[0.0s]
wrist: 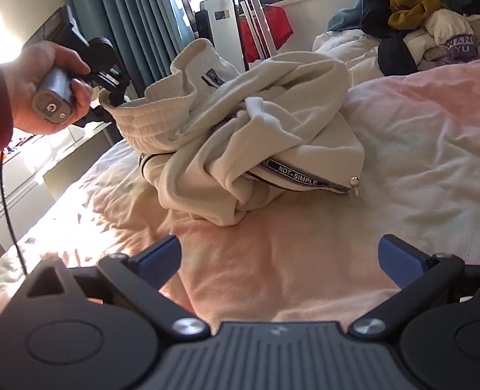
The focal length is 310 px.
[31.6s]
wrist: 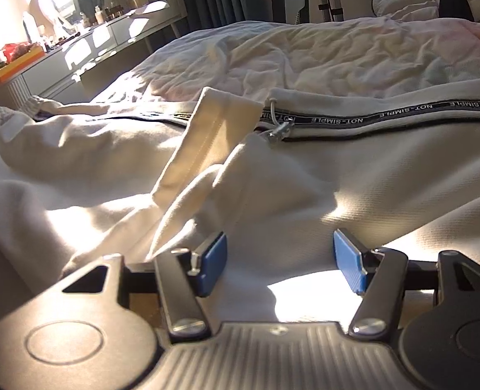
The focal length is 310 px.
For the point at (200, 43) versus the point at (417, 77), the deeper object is the point at (200, 43).
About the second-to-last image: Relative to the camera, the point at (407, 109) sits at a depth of 36 centimetres.
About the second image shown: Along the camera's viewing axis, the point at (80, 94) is 120 centimetres out.
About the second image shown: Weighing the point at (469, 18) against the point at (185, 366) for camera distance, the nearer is the point at (185, 366).
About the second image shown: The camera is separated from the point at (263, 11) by 155 centimetres.
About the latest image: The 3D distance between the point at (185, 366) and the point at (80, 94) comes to 143 centimetres.
